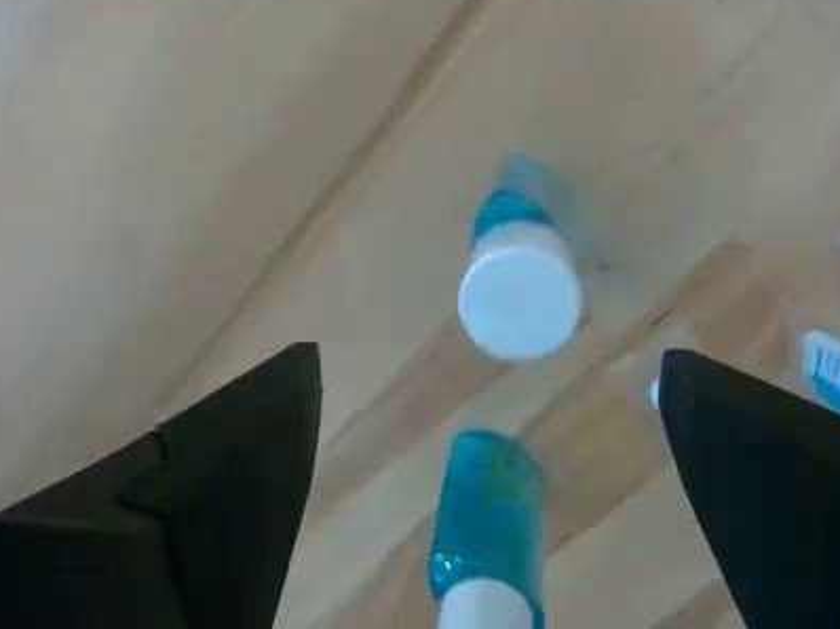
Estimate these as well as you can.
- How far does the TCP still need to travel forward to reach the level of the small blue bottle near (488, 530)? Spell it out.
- Two inches
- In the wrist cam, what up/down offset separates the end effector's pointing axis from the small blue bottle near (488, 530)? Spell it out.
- Down three inches
